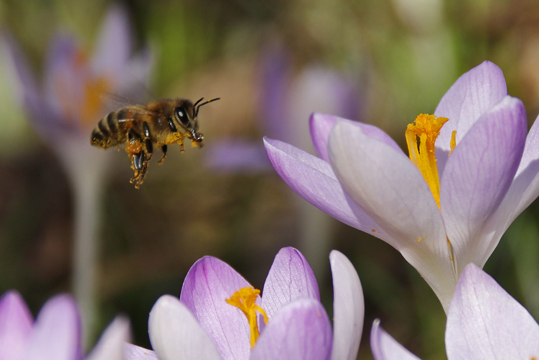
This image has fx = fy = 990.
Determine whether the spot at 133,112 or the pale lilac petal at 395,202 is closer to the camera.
The pale lilac petal at 395,202
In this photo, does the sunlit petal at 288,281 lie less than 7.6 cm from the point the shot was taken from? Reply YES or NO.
NO
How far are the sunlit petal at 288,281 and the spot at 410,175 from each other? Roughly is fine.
2 cm
